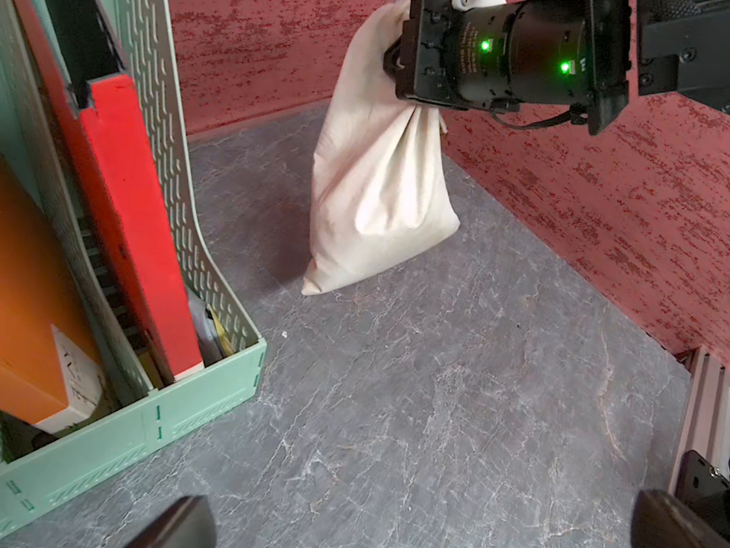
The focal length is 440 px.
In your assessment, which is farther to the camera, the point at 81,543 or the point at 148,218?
the point at 81,543

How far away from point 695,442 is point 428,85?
0.582 m

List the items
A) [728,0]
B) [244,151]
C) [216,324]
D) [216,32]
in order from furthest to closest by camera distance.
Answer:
[244,151]
[216,32]
[216,324]
[728,0]

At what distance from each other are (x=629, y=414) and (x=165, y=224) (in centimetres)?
58.6

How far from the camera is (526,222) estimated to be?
2.621ft

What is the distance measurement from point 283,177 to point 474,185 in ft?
1.073

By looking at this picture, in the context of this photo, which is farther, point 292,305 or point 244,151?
point 244,151

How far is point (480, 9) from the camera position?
0.279 meters

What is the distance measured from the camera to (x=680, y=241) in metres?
0.630

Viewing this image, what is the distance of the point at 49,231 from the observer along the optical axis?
1.433ft

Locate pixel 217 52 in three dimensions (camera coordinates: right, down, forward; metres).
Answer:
(-0.183, -0.263, 0.583)

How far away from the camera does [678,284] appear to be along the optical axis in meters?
0.657

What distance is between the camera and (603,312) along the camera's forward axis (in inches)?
25.72

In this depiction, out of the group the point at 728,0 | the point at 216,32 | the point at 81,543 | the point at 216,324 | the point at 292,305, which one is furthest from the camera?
the point at 216,32

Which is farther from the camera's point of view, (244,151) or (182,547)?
(244,151)

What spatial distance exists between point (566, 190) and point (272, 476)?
24.12 inches

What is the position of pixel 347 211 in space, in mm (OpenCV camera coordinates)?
(-13, -49, 369)

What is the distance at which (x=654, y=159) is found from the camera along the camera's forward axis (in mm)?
609

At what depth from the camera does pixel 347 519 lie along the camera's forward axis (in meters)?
0.390

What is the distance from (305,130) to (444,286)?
0.318 metres

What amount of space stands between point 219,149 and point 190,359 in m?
0.367

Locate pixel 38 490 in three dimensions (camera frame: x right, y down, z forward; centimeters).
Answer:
(-20.6, 13.0, 31.5)

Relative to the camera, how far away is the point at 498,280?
62.5 centimetres
